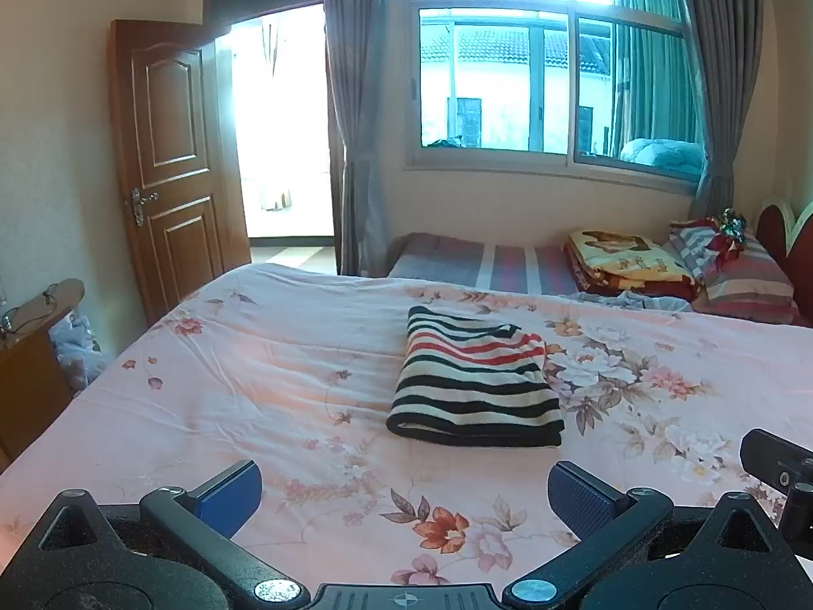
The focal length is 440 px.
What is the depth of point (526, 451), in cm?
51.1
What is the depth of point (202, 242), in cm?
229.7
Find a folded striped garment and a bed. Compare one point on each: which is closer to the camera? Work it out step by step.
Folded striped garment: pixel (474, 391), depth ~ 54.7 cm
Bed: pixel (243, 376), depth ~ 63.3 cm
Comparison: 54.7 < 63.3
Answer: folded striped garment
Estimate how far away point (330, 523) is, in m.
0.420
